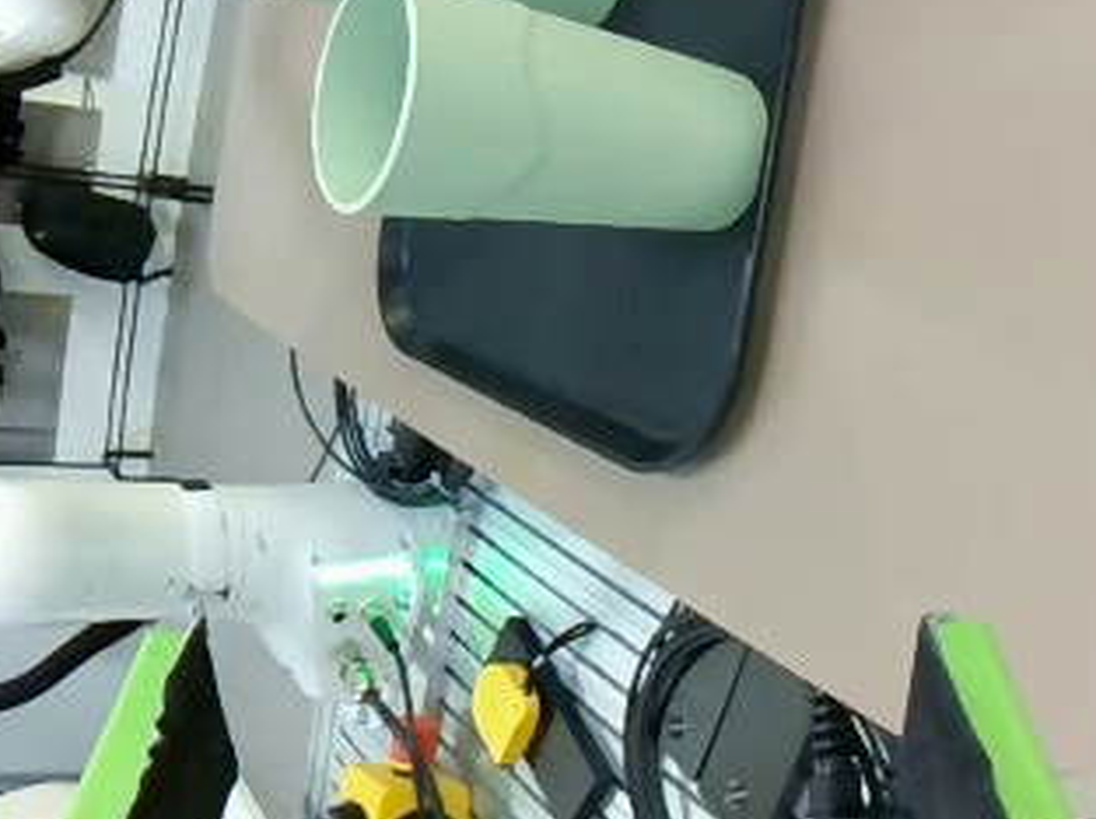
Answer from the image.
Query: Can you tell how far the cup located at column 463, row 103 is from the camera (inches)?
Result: About 15.9in from the camera.
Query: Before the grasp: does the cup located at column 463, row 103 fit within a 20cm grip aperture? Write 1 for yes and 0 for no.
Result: 1
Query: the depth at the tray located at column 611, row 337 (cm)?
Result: About 56.6cm from the camera.
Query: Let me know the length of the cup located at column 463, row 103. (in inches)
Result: 6.7in end to end.
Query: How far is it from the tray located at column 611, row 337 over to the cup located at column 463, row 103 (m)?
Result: Just about 0.190m.
